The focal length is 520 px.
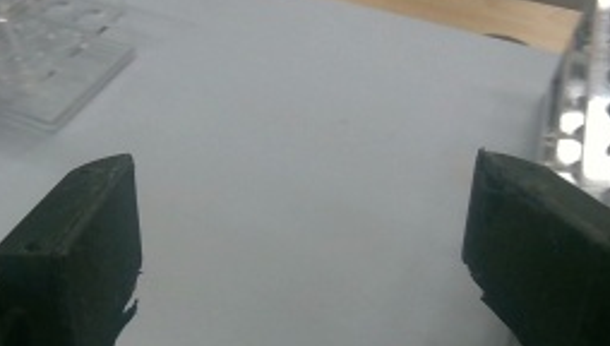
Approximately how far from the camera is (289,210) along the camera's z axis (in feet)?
0.82

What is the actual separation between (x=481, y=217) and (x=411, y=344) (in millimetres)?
123

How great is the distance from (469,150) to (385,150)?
45 millimetres

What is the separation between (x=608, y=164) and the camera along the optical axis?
177mm

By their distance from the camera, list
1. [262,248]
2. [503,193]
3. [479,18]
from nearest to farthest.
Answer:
[503,193] → [262,248] → [479,18]

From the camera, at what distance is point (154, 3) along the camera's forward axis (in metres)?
0.37

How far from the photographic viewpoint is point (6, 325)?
0.07m

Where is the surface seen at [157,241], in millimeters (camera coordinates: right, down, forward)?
(-68, 31, 234)

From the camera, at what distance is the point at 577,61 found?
0.26 m

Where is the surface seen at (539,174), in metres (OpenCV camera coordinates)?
(0.041, 0.000, 0.095)

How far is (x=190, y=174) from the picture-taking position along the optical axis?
0.861 feet

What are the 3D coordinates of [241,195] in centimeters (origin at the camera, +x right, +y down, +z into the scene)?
(-3.2, 1.1, 25.5)

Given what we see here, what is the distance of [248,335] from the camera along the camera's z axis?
0.673ft

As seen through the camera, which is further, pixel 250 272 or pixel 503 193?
pixel 250 272

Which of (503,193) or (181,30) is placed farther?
(181,30)

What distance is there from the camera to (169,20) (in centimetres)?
35.9

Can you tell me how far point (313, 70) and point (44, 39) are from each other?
15.5cm

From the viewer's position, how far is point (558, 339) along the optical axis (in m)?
0.08

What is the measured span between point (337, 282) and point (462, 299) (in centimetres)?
5.2

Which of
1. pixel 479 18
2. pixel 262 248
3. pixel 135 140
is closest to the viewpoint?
pixel 262 248

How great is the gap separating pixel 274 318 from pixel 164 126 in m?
0.13

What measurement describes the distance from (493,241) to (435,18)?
1.133ft

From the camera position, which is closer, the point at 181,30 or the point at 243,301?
the point at 243,301
